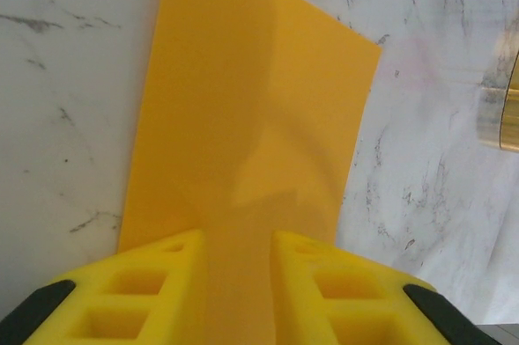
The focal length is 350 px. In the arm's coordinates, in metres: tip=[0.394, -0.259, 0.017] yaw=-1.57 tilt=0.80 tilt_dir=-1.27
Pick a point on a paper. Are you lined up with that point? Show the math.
Paper: at (255, 106)
Going straight down, the gripper lands at: (225, 239)
Error right in the picture ≈ 0.010 m
Error up in the picture ≈ 0.038 m
Picture right, in the arm's axes = (cos(yaw), sin(yaw)) = (cos(-1.57), sin(-1.57)) = (0.001, -1.000)
Picture up, in the arm's axes = (-sin(yaw), cos(yaw)) = (1.000, 0.001)
Move = error right × picture right + error up × picture up = 0.010 × (0.001, -1.000) + 0.038 × (1.000, 0.001) = (0.038, -0.010) m
Goal = tip + move = (0.394, -0.259) + (0.038, -0.010) = (0.432, -0.269) m
Length of the move = √(0.038² + (-0.010)²) = 0.039 m
Lined up (within 0.02 m)? 0.039 ≥ 0.02, so no
